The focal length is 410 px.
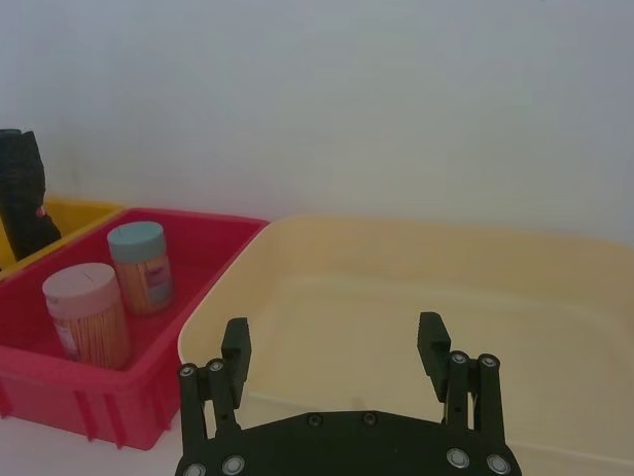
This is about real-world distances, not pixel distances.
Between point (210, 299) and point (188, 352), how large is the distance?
48mm

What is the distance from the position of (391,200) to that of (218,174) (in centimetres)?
19.2

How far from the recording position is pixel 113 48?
419 mm

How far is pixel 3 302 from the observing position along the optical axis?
324mm

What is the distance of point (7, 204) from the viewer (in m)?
0.41

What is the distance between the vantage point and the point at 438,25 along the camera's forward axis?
0.34 m

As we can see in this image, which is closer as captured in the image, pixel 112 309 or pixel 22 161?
pixel 112 309

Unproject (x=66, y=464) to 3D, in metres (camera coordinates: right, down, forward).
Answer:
(-0.164, 0.148, 0.262)

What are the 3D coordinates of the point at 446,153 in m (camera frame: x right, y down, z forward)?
(0.124, -0.081, 0.389)

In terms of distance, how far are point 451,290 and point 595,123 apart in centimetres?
19.8

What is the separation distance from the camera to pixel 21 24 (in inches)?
16.94

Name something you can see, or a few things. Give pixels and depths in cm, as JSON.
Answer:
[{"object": "cream tub", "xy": [449, 271], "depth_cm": 41.8}]

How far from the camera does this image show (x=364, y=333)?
1.226 ft

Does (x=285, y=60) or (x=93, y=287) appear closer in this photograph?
(x=93, y=287)

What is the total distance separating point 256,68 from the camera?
0.40 metres

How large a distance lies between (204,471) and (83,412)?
20.5cm

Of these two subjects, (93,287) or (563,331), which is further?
(563,331)

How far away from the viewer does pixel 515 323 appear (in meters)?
0.39
